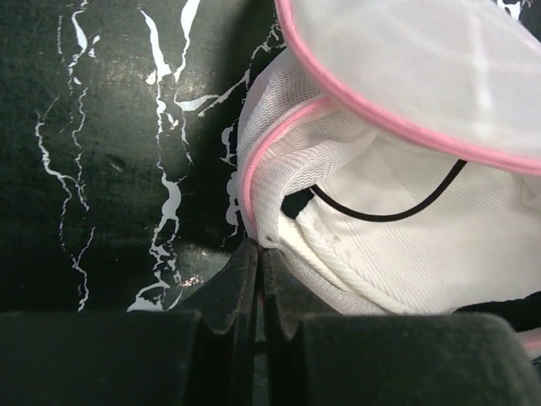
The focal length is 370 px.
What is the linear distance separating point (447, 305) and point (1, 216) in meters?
0.199

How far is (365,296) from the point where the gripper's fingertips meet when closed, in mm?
48

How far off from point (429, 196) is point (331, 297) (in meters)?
0.071

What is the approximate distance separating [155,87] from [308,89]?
77 millimetres

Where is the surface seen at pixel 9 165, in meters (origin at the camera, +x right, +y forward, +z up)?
(-0.110, 0.151, 0.016)

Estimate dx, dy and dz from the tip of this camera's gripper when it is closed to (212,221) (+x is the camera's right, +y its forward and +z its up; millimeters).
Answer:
(-26, 44, 10)

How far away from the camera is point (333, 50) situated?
13.2cm

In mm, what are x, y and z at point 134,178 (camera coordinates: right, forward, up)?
(-65, 174, 12)

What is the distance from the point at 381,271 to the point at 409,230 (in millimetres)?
26

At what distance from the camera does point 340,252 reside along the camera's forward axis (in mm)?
151

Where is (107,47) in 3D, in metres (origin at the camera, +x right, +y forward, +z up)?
(-0.072, 0.161, 0.069)

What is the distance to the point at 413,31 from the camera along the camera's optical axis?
133mm

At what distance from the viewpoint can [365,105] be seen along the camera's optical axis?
0.122 meters

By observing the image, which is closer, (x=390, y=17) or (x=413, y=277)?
(x=390, y=17)

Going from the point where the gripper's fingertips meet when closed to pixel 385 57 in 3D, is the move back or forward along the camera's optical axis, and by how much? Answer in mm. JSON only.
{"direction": "back", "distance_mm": 21}

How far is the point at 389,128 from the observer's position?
0.121m

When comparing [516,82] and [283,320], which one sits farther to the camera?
[516,82]

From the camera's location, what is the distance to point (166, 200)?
181 mm

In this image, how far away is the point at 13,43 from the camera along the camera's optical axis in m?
0.146

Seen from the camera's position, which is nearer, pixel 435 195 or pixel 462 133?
pixel 462 133

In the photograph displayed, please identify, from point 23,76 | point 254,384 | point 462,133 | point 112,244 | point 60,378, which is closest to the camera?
point 60,378

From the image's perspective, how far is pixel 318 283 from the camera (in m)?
0.145

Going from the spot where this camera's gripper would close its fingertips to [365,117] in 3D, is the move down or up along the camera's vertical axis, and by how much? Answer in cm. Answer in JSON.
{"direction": "up", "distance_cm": 4.8}

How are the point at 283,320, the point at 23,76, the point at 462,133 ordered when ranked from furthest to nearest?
the point at 23,76, the point at 462,133, the point at 283,320

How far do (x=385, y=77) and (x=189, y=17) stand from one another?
103 mm

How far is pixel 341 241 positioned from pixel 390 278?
28 mm

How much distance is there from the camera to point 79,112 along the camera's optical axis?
15.9cm
